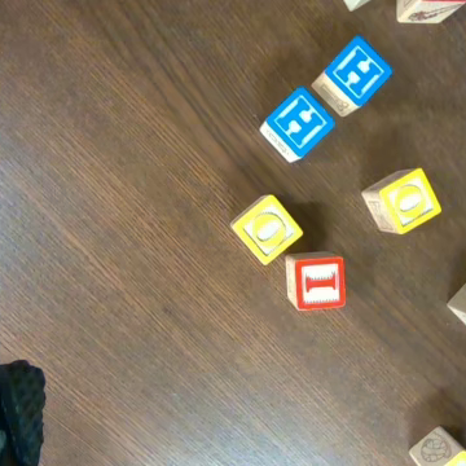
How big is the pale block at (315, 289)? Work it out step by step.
True size ≈ 3.4 cm
Edges: (315, 253), (315, 310)
Size in the image = 310 − 253 = 57 px
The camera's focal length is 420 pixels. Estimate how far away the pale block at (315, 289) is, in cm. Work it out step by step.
Depth = focal length × true size / size in the image = 420 × 3.4 / 57 = 25.1 cm
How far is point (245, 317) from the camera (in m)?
0.278
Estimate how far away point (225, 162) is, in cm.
26.9
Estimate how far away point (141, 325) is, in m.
0.272
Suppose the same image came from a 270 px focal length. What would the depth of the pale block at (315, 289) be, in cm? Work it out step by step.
Depth = focal length × true size / size in the image = 270 × 3.4 / 57 = 16.1 cm
